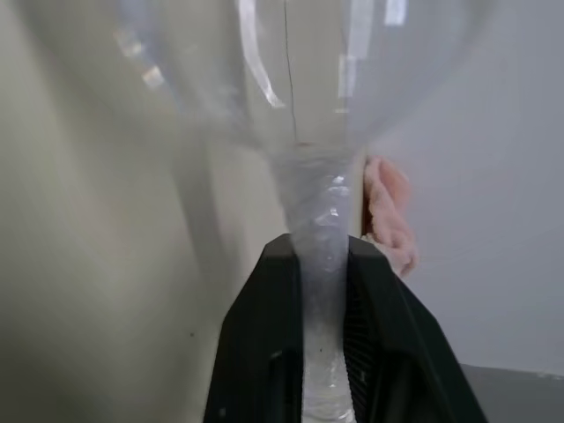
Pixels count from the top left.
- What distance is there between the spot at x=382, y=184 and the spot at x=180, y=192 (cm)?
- around 46.1 cm
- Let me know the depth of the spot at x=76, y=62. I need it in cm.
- around 7.6 cm
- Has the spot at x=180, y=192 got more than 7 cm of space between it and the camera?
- yes
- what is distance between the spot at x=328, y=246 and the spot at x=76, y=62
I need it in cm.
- around 6.9 cm
